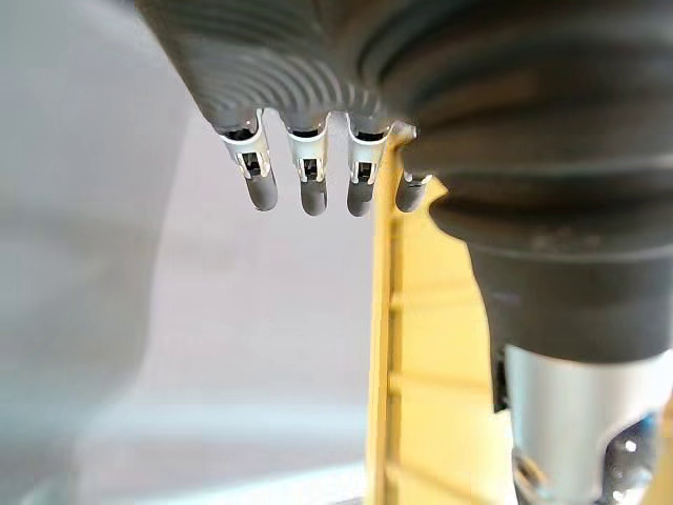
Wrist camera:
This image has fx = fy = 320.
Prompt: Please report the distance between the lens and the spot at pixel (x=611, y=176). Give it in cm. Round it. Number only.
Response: 4

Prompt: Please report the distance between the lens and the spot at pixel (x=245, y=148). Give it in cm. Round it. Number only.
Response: 11

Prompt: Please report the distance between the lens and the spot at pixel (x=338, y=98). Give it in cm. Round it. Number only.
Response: 7

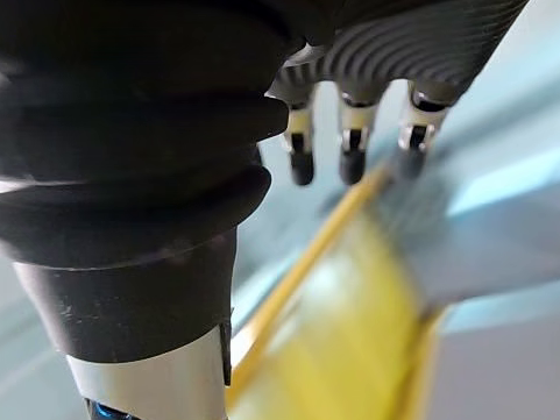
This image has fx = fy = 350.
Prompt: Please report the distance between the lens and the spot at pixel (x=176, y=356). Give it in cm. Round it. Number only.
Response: 7

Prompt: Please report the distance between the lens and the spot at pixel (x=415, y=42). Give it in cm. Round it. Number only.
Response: 9

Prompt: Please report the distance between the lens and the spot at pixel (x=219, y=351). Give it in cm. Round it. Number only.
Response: 7

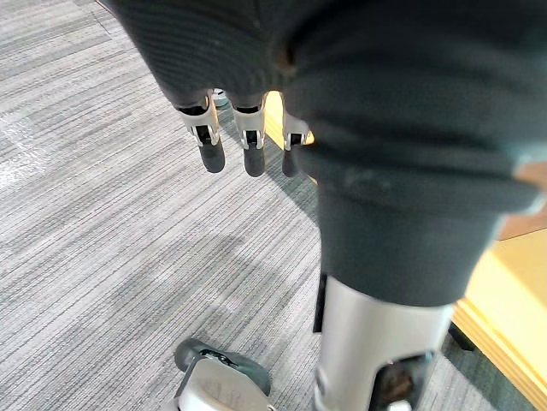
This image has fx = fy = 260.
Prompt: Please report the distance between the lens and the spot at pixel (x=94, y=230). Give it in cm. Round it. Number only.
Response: 51

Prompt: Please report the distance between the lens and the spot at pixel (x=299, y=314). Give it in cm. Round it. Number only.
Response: 55

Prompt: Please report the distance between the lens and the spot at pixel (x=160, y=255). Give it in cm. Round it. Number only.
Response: 52

